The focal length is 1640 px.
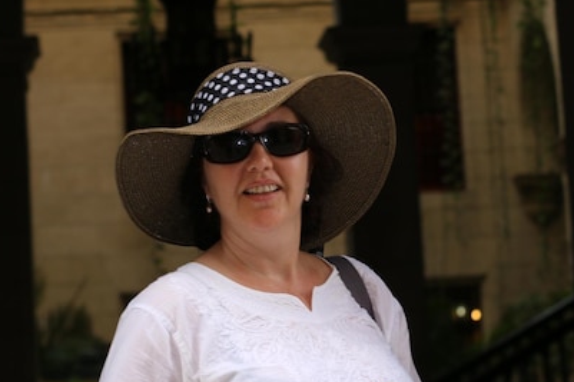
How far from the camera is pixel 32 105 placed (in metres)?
23.8

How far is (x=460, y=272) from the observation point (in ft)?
76.2

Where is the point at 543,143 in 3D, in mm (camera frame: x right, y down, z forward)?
(3341, -616, 21262)

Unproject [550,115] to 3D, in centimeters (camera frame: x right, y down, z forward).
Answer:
(341, -98, 2110)

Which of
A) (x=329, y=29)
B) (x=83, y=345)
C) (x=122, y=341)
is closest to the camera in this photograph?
(x=122, y=341)

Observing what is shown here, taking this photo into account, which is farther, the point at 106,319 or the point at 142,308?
the point at 106,319

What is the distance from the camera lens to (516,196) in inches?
900

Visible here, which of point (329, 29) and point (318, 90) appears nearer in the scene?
point (318, 90)

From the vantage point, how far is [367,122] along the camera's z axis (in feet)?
11.5

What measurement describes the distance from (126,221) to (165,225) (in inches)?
789

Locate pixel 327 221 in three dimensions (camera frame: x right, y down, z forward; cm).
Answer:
(9, 7, 361)

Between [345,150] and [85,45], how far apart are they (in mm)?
20737

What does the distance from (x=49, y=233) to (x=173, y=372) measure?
20795 millimetres

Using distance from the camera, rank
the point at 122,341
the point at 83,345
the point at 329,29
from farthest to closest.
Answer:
the point at 83,345 > the point at 329,29 > the point at 122,341

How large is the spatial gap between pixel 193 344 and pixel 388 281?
8.24 metres

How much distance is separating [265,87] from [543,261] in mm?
17720

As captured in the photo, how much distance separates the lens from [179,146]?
3.34 m

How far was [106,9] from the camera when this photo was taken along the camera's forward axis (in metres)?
23.9

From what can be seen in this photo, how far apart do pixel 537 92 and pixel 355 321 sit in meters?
18.6

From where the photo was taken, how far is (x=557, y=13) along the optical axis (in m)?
8.61

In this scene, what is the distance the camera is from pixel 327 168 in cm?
359

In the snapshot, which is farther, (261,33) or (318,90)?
(261,33)

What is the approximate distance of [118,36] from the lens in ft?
78.6
